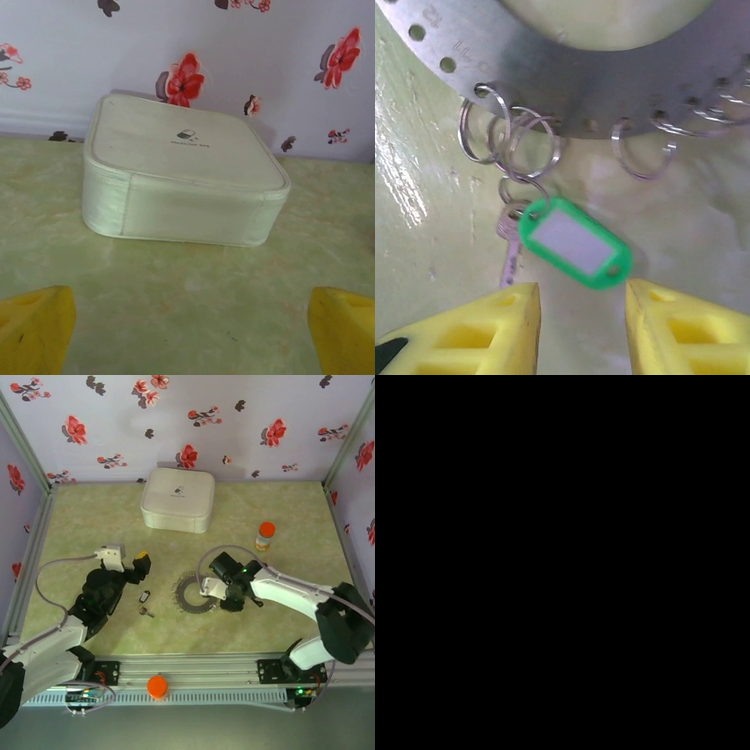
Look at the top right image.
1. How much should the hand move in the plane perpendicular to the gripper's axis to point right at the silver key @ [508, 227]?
2.6 cm to the left, 0.0 cm up
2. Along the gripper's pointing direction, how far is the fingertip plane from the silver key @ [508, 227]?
3.2 cm
